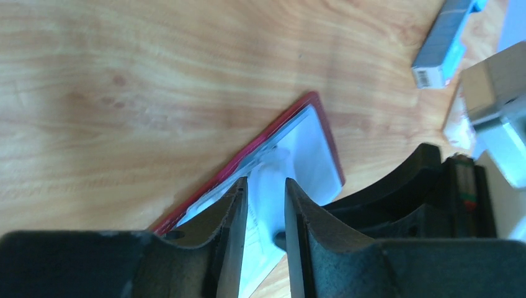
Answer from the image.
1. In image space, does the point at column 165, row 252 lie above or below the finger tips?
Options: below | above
below
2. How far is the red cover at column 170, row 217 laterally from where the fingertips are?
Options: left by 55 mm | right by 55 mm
left by 55 mm
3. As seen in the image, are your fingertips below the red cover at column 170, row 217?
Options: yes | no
no
